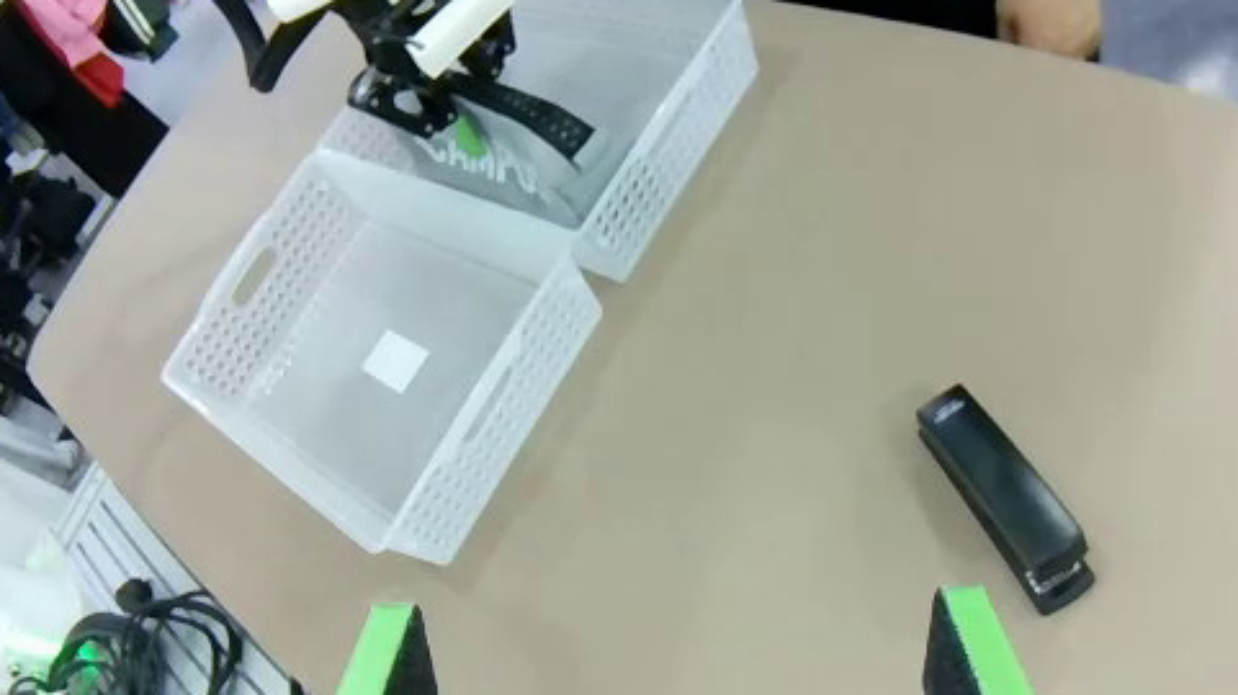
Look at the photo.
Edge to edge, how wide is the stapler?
The breadth of the stapler is about 3.6 cm.
